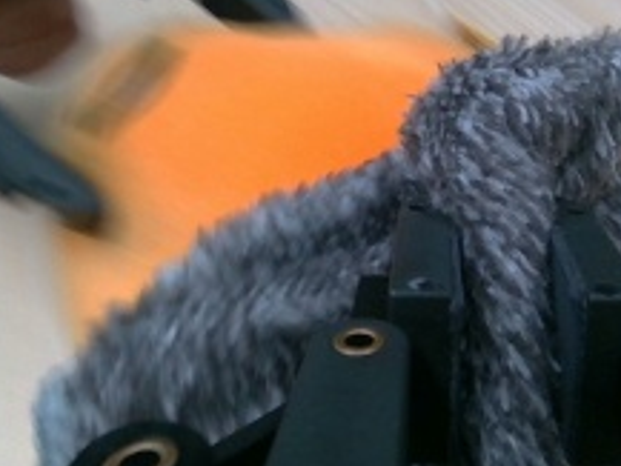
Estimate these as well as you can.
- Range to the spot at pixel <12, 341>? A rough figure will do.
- approx. 227mm
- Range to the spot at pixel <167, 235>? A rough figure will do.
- approx. 140mm
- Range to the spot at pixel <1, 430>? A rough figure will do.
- approx. 206mm
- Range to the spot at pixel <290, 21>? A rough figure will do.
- approx. 161mm
